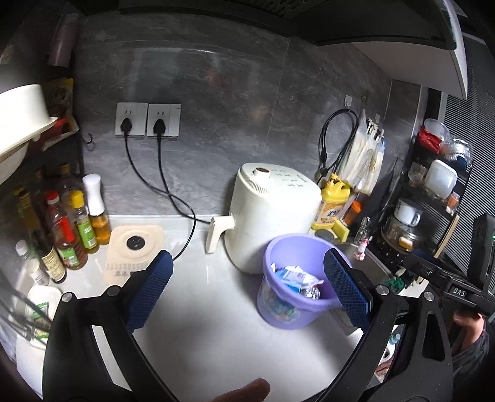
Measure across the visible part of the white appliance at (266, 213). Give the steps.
Physical span ~ 32.4 cm
Edges: (239, 270), (289, 167)
Span in pixels = sqrt((289 - 239)**2 + (270 - 167)**2) = 114 px
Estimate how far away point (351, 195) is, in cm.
78.3
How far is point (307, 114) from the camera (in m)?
0.560
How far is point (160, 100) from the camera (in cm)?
39.7
